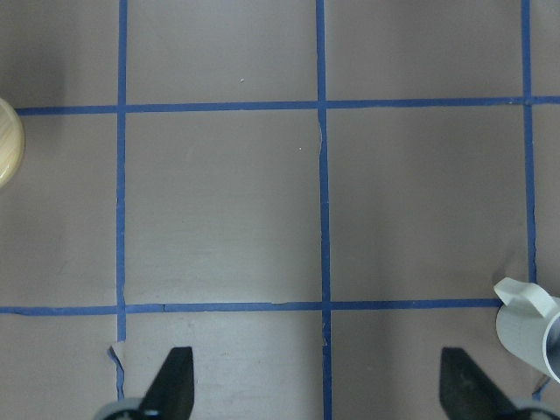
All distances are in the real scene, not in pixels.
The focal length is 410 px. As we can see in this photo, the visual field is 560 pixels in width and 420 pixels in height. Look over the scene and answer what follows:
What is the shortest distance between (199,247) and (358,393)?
0.250m

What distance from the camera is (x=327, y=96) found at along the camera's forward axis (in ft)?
1.582

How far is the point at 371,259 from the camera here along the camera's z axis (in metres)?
0.474

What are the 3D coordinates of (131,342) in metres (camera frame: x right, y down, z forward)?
(-0.176, 0.153, 0.474)

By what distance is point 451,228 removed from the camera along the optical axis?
474 mm

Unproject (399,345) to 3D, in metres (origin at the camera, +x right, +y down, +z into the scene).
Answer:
(0.135, 0.155, 0.470)

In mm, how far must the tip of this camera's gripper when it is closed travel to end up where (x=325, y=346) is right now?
327

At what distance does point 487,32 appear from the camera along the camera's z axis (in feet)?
1.582

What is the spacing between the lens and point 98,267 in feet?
1.567

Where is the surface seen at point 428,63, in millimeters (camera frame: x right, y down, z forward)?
(173, -176, 482)

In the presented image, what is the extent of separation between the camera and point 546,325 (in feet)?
1.242

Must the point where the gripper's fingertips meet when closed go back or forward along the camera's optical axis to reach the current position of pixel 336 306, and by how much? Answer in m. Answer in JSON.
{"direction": "forward", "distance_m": 0.312}

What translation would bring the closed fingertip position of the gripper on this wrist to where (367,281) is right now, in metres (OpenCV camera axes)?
(0.086, 0.024, 0.313)

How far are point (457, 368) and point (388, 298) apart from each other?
1.153 ft

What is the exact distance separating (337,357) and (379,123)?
0.278m

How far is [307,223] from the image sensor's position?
1.563 ft

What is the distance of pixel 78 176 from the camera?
0.482 m

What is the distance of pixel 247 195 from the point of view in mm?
479

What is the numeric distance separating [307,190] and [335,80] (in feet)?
0.442

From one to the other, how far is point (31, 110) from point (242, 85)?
25.5cm

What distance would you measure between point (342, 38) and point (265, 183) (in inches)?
7.74

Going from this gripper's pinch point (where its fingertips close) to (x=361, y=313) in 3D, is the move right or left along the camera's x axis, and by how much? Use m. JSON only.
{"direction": "right", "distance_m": 0.080}
